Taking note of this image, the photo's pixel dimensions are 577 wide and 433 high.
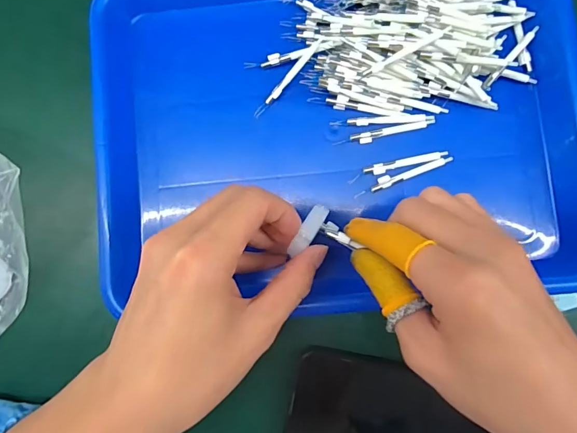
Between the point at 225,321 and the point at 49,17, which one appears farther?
the point at 49,17

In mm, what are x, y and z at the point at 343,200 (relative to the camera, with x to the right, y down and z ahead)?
(39, -12, 283)

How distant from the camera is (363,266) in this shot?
225mm

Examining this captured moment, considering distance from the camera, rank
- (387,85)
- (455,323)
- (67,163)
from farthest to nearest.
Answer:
(67,163)
(387,85)
(455,323)

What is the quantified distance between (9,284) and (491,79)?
372mm

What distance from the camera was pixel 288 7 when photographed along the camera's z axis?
0.29 metres

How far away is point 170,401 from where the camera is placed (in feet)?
0.64

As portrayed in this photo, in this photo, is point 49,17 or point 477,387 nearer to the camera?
point 477,387

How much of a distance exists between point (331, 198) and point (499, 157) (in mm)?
125

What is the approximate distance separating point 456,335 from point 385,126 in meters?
0.15

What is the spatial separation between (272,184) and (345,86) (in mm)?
84

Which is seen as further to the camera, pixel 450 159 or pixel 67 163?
pixel 67 163

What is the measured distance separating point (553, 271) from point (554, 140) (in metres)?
0.09

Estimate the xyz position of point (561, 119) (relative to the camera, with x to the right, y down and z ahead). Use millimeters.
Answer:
(188, -67, 272)

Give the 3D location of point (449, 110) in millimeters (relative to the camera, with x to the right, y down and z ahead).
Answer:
(115, -75, 281)

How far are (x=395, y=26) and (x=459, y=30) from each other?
0.04m

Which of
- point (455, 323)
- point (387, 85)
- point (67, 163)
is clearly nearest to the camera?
point (455, 323)

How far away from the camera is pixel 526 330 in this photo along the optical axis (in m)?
0.17

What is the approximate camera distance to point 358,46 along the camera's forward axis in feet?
0.86

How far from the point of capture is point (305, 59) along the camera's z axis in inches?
10.72

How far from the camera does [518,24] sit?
281mm

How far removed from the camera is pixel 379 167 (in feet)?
0.92

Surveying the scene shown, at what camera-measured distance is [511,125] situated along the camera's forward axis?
285 millimetres
